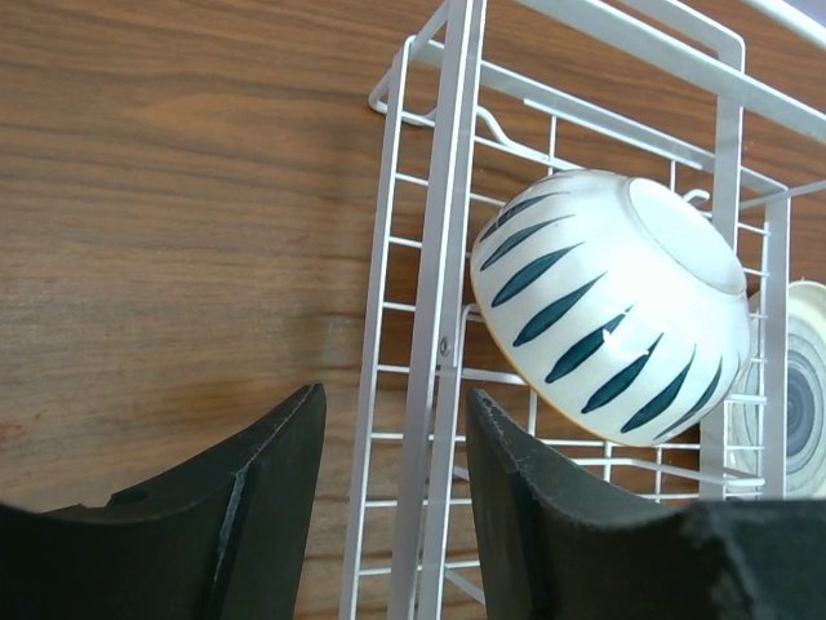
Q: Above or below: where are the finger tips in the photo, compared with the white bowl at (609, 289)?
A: below
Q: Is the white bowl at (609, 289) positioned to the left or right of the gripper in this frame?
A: right
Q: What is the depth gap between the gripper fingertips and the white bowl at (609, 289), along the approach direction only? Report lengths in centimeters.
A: 2.4 cm
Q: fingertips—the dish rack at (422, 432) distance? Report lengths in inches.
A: 0.5 in
